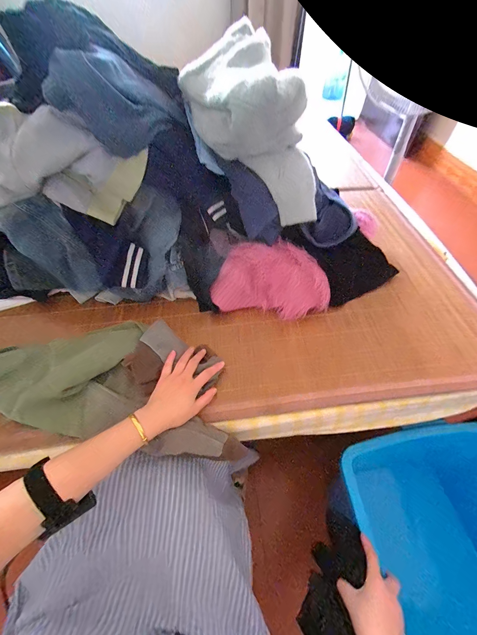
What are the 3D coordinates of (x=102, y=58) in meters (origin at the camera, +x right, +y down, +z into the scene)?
(-0.234, -0.446, 0.438)

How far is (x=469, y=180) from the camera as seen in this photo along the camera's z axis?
5.348 ft

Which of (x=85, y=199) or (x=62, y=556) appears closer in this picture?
(x=62, y=556)

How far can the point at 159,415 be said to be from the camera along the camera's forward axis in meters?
0.425

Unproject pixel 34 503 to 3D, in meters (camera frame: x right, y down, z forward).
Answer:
(-0.251, 0.229, 0.314)

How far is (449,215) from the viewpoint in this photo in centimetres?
176.6

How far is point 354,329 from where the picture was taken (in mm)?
559

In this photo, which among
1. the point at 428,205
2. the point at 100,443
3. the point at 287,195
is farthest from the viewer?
the point at 428,205

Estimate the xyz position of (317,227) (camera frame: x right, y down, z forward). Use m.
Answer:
(0.178, -0.202, 0.573)

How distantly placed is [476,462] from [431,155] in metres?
2.066

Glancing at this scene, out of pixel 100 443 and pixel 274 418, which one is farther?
pixel 274 418

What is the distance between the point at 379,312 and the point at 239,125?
47.8cm

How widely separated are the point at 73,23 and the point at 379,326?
2.671ft

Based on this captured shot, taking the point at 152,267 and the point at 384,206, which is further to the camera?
the point at 384,206

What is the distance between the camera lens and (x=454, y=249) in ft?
5.719

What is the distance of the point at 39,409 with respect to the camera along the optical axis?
46.6 centimetres

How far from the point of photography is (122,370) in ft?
1.605

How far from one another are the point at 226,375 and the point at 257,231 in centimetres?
33.1

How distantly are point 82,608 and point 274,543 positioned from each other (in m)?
0.534

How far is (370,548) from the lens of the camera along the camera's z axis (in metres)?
0.437

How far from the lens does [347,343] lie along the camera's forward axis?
544 millimetres

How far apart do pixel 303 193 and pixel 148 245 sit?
14.38 inches

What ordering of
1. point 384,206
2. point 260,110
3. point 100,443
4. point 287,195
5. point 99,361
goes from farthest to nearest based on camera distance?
point 384,206
point 287,195
point 99,361
point 260,110
point 100,443
